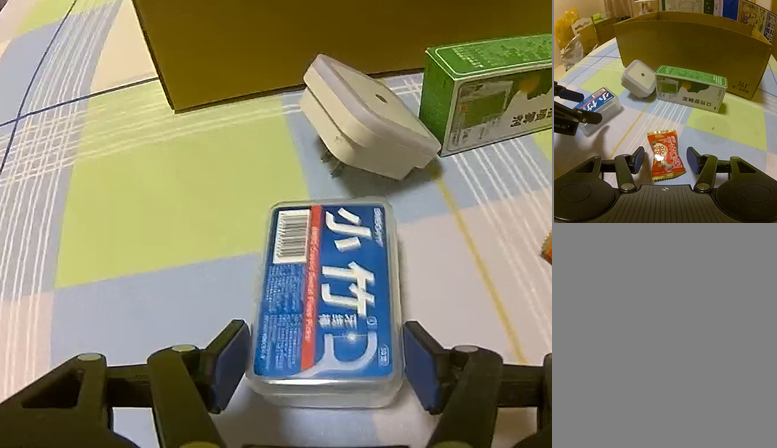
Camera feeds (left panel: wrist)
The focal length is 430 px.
distance between the white plug-in adapter at (368, 118) and the blue dental-floss box at (326, 297)	3 inches
the white plug-in adapter at (368, 118) camera depth	7 inches
distance from camera to the blue dental-floss box at (326, 297)	6 inches
the point at (345, 53) distance to camera	10 inches
range delta the green carton at (506, 89) minus the point at (339, 286)	2 inches
closer: the point at (177, 96) or the point at (160, 252)	the point at (160, 252)
the point at (115, 317) camera depth	8 inches
distance between the point at (345, 53) and the point at (386, 297)	7 inches
